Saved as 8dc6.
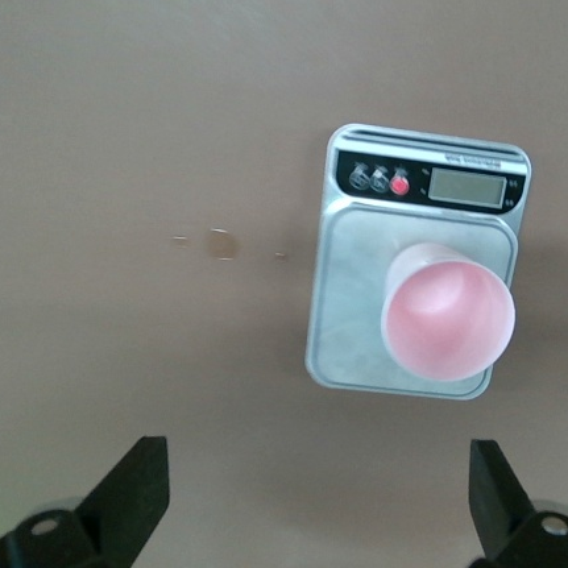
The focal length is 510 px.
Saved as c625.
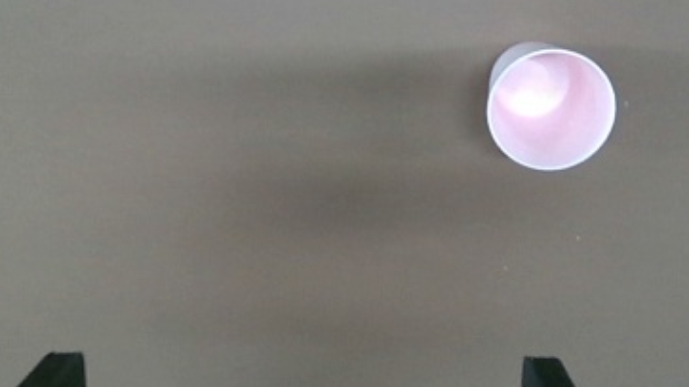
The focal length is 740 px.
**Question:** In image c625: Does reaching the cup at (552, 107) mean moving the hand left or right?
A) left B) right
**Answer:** B)

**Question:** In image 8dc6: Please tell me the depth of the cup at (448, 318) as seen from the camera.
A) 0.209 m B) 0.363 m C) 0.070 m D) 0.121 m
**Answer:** B)

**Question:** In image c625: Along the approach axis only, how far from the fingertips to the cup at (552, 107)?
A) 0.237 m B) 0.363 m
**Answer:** B)

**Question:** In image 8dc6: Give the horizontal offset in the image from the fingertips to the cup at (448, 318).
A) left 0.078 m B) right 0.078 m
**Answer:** B)

